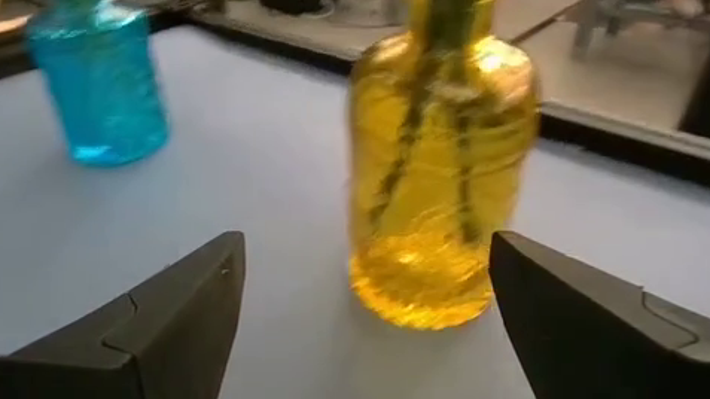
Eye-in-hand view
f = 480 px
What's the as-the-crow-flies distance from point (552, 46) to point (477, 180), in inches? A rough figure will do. 115 inches
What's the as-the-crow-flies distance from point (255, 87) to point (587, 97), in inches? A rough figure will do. 86 inches
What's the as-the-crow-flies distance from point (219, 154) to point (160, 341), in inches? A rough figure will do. 10 inches
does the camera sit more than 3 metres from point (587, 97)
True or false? false
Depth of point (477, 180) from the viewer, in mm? 154 millimetres
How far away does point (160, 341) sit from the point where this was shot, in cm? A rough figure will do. 6 centimetres
